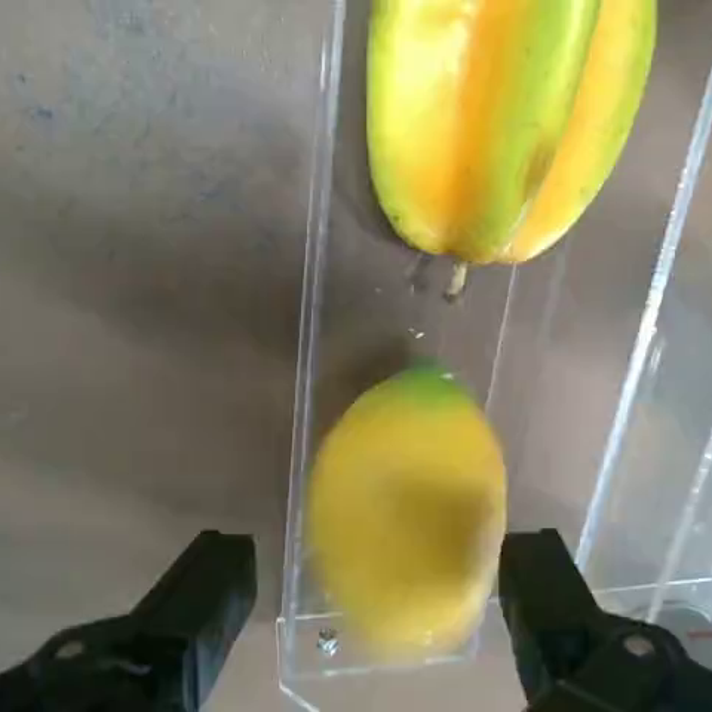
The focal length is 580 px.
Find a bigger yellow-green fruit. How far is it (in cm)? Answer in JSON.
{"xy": [511, 120], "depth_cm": 12.4}
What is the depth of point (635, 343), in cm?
23.3
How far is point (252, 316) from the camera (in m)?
0.187
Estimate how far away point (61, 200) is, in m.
0.160
